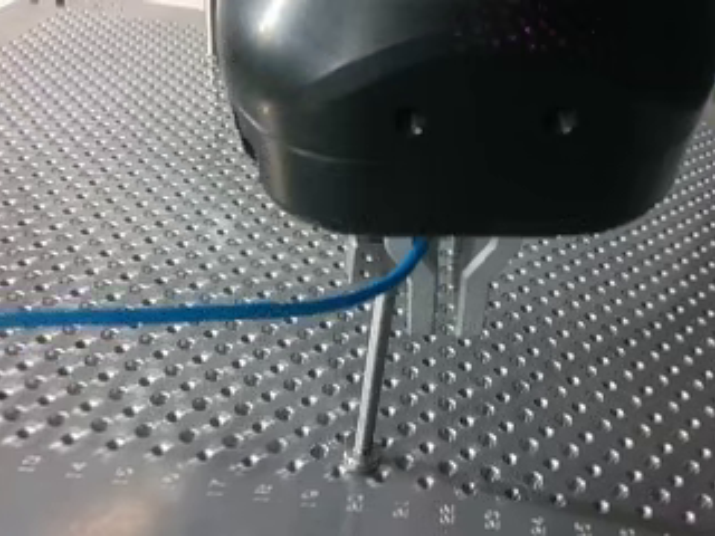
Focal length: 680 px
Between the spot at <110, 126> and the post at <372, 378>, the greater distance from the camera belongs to the spot at <110, 126>.
